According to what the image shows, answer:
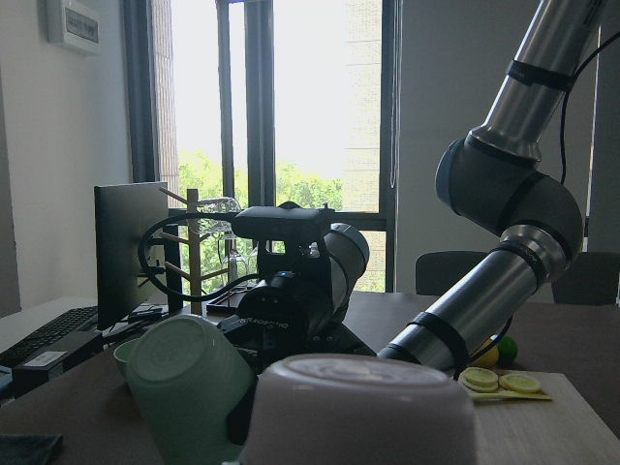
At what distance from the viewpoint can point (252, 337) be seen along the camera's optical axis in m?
0.370

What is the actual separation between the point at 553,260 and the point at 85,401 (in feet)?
2.393

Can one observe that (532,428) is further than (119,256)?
No

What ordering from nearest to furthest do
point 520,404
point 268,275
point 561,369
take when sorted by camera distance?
point 268,275 → point 520,404 → point 561,369

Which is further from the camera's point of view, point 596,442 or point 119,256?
point 119,256

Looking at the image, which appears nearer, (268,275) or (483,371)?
(268,275)

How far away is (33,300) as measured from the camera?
232.4 centimetres

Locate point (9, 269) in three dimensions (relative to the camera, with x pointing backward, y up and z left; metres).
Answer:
(-2.215, -0.171, 1.486)

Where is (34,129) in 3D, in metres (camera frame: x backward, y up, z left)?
(-2.316, 0.546, 1.423)

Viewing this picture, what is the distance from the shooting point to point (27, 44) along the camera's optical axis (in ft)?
7.416

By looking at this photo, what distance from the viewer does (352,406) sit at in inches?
3.60

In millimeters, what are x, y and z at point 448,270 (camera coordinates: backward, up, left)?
(-1933, -153, -590)

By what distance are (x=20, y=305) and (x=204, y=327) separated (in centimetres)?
241.3

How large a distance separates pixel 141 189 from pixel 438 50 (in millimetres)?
1835

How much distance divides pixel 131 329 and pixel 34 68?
70.97 inches

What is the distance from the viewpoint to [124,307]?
43.13 inches

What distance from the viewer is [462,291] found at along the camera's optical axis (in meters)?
0.483

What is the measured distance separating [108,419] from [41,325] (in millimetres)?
897

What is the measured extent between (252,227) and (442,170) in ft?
1.144

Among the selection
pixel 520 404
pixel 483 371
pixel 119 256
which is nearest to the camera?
pixel 520 404

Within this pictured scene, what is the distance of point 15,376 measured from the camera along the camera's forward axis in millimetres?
948

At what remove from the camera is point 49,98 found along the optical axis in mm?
2414

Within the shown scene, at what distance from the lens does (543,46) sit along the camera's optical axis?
1.738ft
